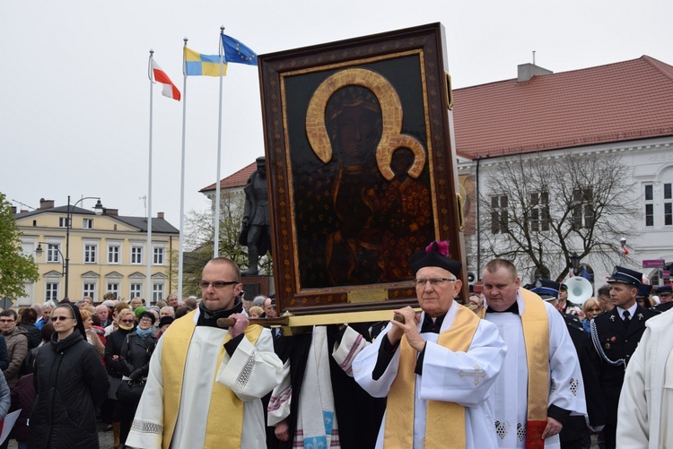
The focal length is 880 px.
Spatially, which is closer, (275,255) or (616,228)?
(275,255)

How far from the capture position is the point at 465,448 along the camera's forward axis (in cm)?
462

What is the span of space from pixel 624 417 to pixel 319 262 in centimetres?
264

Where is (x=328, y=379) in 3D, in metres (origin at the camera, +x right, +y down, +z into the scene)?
(-0.06, 1.16, 6.57)

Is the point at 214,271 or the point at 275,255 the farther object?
the point at 275,255

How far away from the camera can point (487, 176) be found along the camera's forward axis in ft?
149

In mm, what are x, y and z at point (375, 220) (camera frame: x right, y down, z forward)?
(267, -31, 5988)

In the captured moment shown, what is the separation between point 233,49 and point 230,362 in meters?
22.9

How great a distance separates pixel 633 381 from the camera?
13.3 feet

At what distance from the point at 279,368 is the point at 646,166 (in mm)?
41358

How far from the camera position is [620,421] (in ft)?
13.2

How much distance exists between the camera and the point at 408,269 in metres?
5.89

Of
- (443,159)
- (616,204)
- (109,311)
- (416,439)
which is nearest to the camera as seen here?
(416,439)

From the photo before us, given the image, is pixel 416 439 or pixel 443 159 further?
pixel 443 159

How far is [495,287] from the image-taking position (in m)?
6.28

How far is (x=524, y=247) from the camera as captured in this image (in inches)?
1588

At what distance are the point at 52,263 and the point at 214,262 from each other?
255 feet

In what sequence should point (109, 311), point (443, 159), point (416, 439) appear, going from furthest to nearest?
point (109, 311)
point (443, 159)
point (416, 439)

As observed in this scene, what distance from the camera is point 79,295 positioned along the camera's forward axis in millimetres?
79250

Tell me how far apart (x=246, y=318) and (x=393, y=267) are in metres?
1.19

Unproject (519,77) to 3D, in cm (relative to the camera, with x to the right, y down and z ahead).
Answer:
(1116, -899, 5353)

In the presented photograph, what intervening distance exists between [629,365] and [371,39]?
286cm

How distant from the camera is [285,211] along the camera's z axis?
20.4ft
